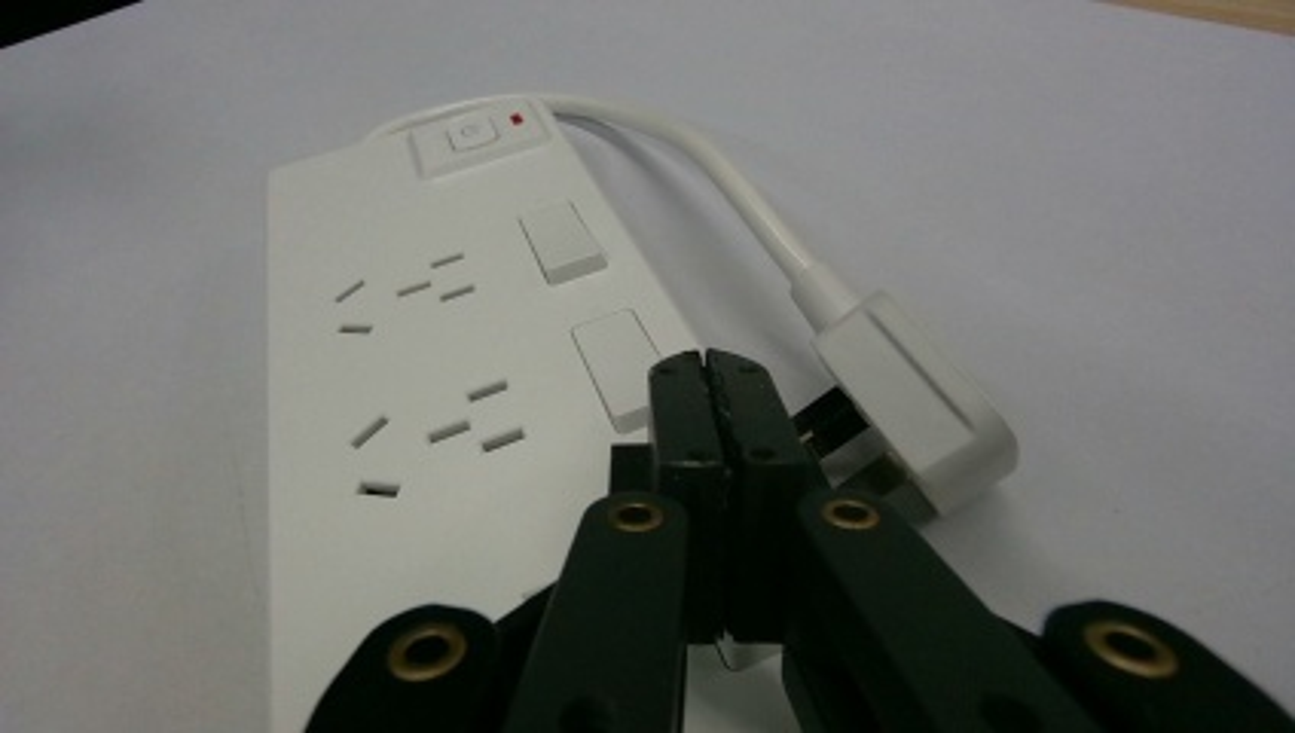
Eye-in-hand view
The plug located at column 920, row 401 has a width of 16 mm.
